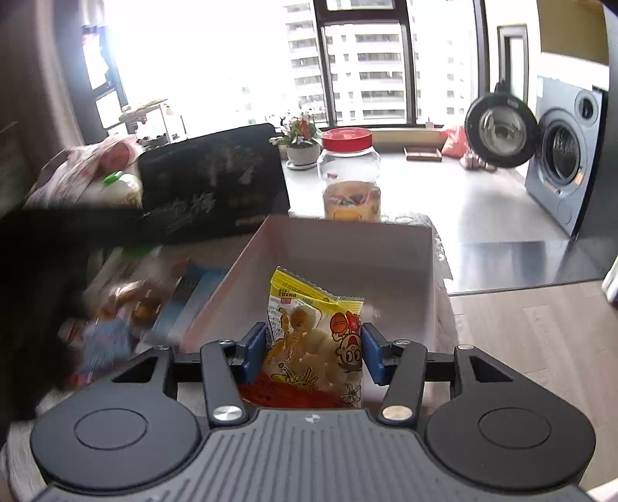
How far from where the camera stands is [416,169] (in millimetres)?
1907

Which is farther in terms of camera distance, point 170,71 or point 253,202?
point 170,71

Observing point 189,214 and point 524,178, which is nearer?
point 189,214

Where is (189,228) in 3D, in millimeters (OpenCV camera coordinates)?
(-197, -51, 442)

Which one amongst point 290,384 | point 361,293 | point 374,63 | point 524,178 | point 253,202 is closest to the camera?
point 290,384

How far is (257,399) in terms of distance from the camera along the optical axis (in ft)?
0.373

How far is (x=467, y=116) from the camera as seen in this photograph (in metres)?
1.435

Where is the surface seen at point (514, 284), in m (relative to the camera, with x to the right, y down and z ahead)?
(0.813, 0.098, 0.946)

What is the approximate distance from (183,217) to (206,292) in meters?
0.169

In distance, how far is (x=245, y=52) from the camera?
1.944 m

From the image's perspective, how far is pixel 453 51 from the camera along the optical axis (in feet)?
5.545

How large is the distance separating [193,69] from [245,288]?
2632 millimetres

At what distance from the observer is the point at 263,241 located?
13.55 inches

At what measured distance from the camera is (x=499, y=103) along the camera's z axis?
1.255 m

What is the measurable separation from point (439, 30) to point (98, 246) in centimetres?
258.0

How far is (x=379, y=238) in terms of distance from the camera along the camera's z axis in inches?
12.71

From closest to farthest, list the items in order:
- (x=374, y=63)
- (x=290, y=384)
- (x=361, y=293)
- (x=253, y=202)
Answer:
1. (x=290, y=384)
2. (x=361, y=293)
3. (x=253, y=202)
4. (x=374, y=63)

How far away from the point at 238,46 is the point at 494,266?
245.3 cm

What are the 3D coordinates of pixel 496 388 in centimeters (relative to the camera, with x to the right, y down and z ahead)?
(4.8, 3.3, 5.8)

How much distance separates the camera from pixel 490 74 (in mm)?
1627

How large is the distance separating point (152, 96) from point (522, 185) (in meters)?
3.156

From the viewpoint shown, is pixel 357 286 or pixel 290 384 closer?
pixel 290 384

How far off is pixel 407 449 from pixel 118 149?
2.259ft
